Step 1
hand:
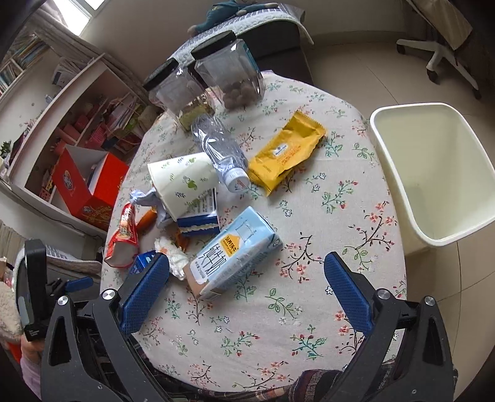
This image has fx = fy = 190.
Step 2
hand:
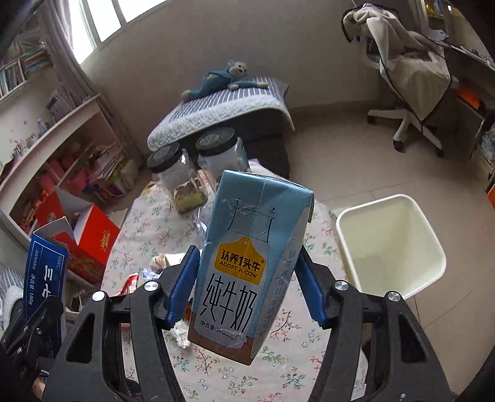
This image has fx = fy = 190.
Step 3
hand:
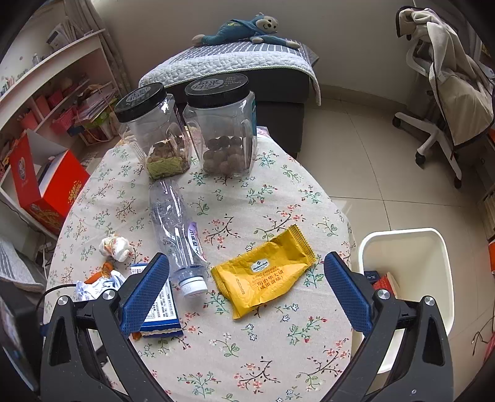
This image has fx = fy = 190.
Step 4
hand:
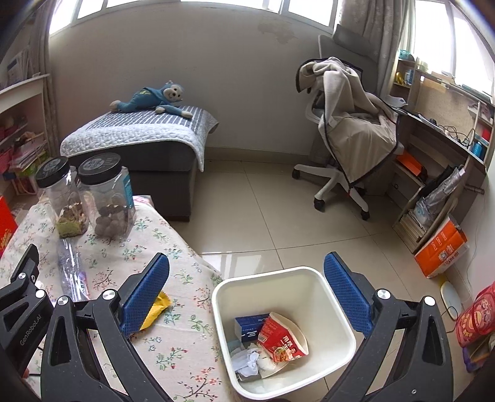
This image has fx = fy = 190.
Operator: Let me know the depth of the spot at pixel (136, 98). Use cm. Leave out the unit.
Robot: 67.4
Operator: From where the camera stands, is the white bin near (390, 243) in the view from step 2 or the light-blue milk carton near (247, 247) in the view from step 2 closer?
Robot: light-blue milk carton
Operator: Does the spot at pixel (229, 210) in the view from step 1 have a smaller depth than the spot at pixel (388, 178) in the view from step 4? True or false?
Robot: true
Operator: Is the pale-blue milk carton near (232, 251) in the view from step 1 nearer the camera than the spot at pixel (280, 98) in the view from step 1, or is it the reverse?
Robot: pale-blue milk carton near (232, 251) in the view from step 1
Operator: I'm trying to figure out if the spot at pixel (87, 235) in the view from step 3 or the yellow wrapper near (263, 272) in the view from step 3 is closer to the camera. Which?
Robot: yellow wrapper near (263, 272) in the view from step 3
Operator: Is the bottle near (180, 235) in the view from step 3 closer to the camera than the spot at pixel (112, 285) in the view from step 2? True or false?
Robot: true
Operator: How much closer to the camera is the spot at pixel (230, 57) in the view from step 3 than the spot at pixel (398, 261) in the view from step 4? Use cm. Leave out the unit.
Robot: 33.2
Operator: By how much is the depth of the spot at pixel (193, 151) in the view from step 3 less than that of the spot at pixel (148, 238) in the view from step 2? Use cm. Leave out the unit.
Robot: 9.2
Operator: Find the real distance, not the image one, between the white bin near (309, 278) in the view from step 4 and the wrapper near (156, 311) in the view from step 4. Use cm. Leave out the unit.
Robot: 29.8
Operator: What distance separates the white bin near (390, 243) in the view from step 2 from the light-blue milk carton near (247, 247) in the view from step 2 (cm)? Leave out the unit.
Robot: 52.0
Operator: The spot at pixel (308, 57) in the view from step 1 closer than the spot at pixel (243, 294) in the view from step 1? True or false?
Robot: false
